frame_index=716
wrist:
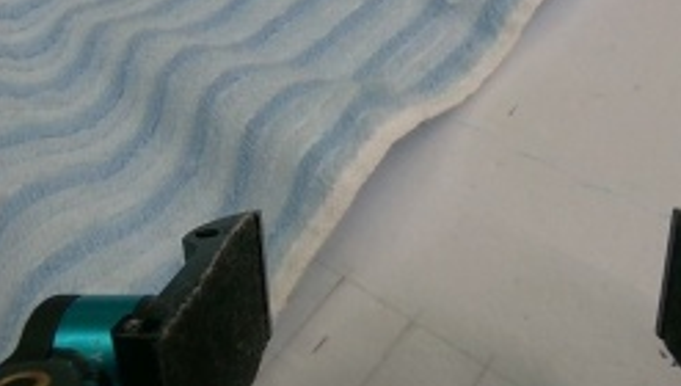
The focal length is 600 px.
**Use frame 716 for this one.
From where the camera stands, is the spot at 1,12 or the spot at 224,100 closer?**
spot at 224,100

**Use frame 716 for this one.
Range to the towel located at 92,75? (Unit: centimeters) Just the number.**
19.3

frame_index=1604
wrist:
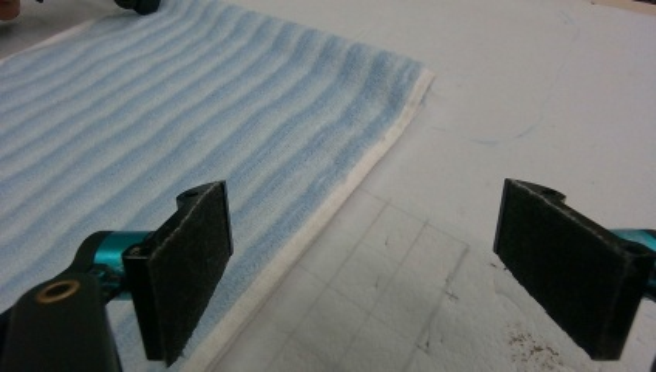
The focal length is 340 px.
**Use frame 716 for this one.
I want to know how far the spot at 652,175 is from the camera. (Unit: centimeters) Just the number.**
15.3

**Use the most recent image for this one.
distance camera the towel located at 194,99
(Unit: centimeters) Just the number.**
21.2

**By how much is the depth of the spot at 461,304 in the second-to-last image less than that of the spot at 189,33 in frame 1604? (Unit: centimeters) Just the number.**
12.9

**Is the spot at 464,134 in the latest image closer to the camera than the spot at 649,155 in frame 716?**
No

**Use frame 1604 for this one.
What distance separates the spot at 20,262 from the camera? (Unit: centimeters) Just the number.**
14.7

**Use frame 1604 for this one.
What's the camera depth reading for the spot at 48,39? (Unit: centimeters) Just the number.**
26.5

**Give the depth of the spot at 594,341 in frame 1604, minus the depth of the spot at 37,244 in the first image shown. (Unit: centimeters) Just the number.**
-8.8

